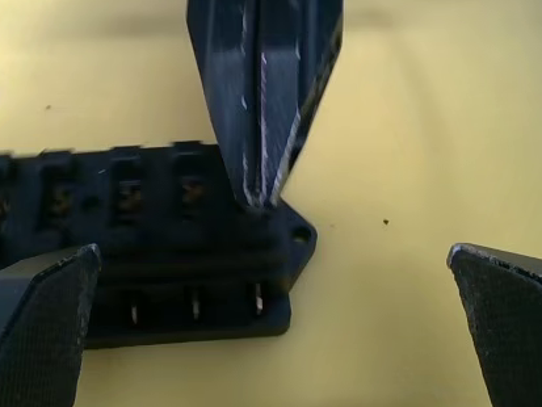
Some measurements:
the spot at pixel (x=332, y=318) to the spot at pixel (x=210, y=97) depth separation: 3 centimeters.
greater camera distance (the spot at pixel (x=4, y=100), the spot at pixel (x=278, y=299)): The spot at pixel (x=4, y=100).
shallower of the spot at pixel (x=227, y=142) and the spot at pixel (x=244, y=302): The spot at pixel (x=227, y=142).
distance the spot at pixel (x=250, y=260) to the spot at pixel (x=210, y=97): 4 centimeters.
